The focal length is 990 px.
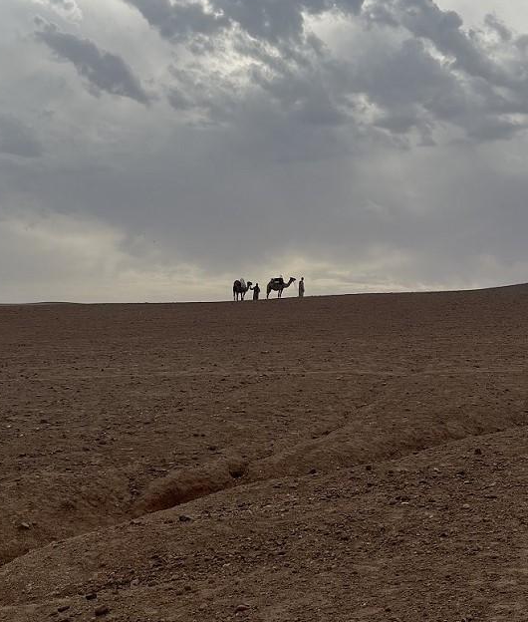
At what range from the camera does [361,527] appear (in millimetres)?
10090

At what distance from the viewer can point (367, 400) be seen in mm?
16974

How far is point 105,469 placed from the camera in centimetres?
1324

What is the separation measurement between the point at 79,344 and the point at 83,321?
6.41m

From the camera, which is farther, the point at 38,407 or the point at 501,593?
the point at 38,407

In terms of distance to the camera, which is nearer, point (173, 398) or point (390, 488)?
point (390, 488)

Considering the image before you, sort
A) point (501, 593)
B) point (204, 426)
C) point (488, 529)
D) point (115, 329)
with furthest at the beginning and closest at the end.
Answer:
point (115, 329), point (204, 426), point (488, 529), point (501, 593)

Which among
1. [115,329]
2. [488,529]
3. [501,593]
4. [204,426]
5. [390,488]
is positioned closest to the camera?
[501,593]

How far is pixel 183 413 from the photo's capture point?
16.1 meters

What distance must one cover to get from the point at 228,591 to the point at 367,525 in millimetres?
1993

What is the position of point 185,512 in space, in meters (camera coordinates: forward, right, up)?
(11.13, -0.87, -2.25)

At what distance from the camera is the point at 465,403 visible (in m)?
16.3

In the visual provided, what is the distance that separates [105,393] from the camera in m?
17.8

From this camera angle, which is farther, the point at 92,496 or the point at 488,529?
the point at 92,496

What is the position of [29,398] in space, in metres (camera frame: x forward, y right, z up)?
(17.49, -4.14, -1.54)

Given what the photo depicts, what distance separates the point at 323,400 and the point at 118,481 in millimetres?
4987

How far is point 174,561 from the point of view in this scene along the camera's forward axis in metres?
9.65

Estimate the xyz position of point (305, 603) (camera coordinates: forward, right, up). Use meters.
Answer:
(8.22, 0.34, -2.40)

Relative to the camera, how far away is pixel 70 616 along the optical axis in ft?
28.0

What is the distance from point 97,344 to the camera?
25.6m

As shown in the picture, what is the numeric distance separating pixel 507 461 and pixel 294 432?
366 cm

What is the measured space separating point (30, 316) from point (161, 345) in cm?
1061

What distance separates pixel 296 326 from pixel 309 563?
2004 centimetres
